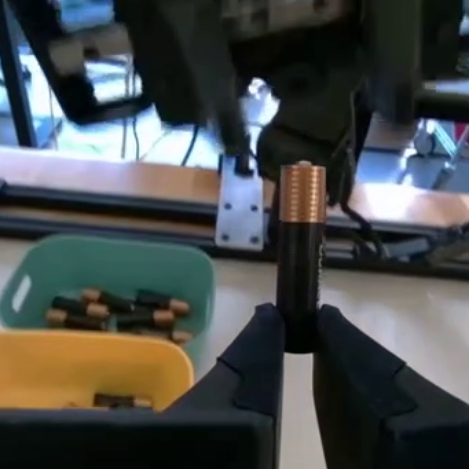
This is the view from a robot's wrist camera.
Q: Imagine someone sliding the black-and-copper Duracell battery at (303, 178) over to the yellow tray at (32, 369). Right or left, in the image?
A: left
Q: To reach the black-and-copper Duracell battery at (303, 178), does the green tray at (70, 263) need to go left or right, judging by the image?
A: right
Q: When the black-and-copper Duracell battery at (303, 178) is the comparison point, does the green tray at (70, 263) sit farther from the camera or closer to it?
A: farther
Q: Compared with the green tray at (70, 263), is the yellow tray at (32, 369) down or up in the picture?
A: down
